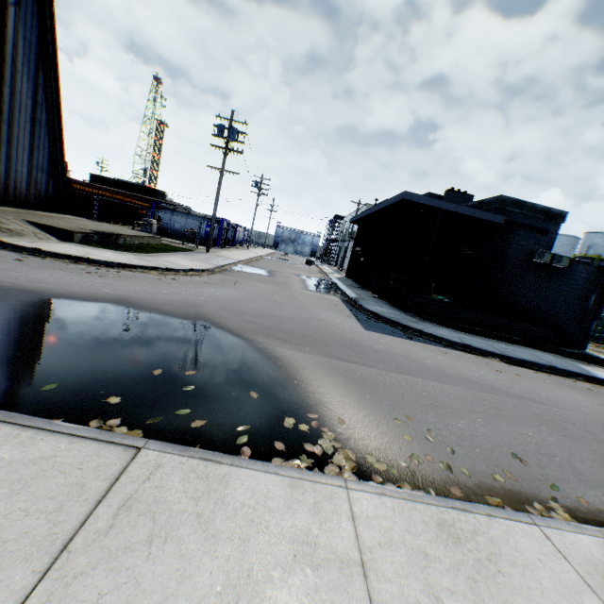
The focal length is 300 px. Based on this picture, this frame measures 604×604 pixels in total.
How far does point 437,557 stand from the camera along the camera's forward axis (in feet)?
7.55

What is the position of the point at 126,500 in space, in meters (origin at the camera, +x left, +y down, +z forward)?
(1.25, 1.42, 2.16)

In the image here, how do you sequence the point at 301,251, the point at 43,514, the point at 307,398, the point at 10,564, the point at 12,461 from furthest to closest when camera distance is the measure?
the point at 301,251, the point at 307,398, the point at 12,461, the point at 43,514, the point at 10,564

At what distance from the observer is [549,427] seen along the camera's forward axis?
584 centimetres

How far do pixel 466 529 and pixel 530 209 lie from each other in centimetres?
1874

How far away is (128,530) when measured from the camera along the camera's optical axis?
1.97 meters

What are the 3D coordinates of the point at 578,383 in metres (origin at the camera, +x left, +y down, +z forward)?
(-9.15, 2.71, 10.02)

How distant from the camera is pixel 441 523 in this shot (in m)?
2.63

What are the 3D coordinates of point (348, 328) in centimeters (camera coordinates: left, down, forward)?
(-154, 89, 997)

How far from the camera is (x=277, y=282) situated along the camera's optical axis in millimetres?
17047

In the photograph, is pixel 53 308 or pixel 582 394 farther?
pixel 582 394

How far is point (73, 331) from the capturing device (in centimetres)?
504

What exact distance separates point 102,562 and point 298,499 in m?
1.37

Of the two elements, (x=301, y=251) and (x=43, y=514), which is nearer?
(x=43, y=514)

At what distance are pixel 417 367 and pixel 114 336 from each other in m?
6.67

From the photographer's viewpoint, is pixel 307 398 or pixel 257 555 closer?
pixel 257 555

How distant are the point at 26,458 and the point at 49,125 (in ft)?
73.8

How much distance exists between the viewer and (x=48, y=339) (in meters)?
4.59

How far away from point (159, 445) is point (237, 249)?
3441 centimetres

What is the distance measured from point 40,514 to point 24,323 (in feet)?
14.0

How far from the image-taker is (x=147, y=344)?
521cm

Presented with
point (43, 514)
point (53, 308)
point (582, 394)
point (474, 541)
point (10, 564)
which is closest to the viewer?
point (10, 564)

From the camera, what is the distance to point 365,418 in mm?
4500
